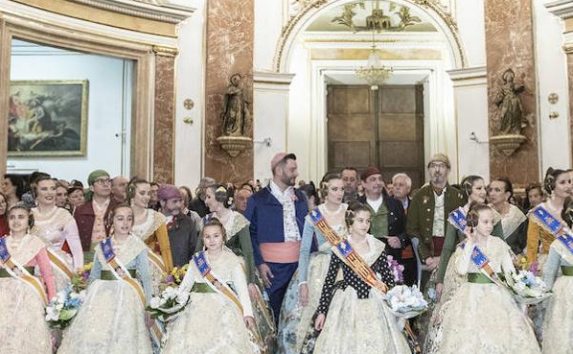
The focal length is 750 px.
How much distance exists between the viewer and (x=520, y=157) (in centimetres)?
1149

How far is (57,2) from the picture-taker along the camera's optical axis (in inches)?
412

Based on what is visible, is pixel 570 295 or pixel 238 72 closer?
pixel 570 295

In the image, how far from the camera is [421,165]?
1531 cm

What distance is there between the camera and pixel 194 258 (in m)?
4.71

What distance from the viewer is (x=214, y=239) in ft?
15.6

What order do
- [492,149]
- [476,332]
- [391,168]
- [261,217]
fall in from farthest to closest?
[391,168] → [492,149] → [261,217] → [476,332]

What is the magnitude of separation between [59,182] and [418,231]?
3.24 m

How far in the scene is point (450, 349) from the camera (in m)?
4.41

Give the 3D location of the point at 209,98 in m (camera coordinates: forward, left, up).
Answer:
(11.91, 1.23, 1.27)

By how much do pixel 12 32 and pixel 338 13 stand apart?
7.01m

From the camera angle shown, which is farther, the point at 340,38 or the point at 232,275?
the point at 340,38

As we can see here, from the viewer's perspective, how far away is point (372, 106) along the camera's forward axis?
51.1 ft

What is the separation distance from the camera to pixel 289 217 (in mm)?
5640

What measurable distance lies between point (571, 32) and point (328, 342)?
8317 millimetres

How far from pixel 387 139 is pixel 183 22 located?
5.51 metres

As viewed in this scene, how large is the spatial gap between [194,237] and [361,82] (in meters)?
10.5

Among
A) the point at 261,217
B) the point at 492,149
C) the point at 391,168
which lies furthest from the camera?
the point at 391,168

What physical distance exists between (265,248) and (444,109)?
34.3 feet

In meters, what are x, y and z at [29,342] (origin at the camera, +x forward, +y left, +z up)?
(4.74, 1.59, -1.01)

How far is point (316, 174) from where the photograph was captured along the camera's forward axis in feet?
49.5

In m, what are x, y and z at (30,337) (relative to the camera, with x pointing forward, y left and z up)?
(4.75, 1.59, -0.99)
